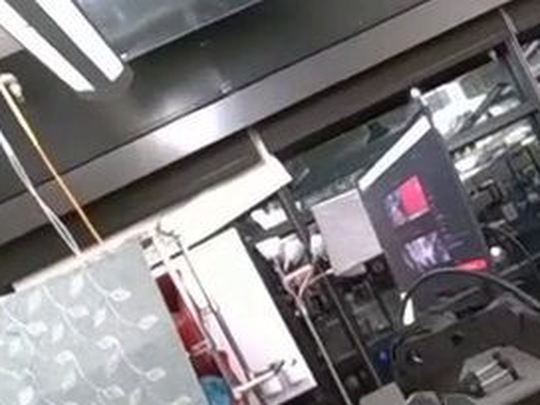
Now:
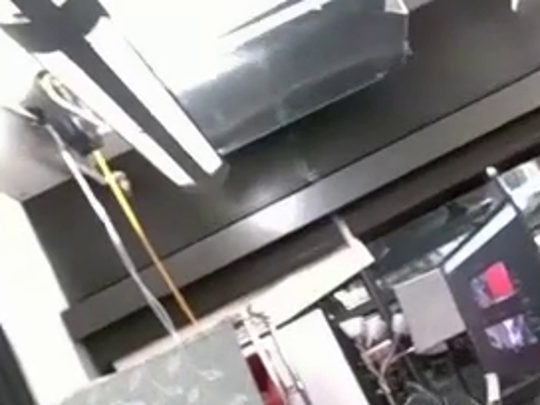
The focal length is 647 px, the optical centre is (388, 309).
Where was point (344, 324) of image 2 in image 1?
[260, 245]
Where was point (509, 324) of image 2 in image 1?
[422, 242]
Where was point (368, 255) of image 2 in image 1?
[285, 173]
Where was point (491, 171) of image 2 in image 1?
[415, 92]
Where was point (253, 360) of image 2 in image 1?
[163, 280]
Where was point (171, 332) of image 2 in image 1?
[75, 251]
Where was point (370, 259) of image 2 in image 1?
[287, 177]
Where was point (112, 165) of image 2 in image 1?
out of view
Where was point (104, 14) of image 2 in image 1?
out of view
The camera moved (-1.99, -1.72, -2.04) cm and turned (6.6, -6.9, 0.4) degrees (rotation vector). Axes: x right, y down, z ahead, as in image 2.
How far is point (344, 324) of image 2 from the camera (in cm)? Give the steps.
Match in image 1: (260, 245)
Lens distortion: small
Corrected for the turn = (260, 245) rotated by (-6.6, 6.9, -0.4) degrees = (340, 321)
Disparity in x = 340 - 344 = -4 px, too small to triangulate
Depth by eye ≈ 359.5 cm
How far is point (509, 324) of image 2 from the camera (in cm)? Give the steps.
Match in image 1: (422, 242)
Lens distortion: small
Corrected for the turn = (422, 242) rotated by (-6.6, 6.9, -0.4) degrees = (500, 316)
Disparity in x = 500 - 509 = -9 px, too small to triangulate
Depth by eye ≈ 134.8 cm
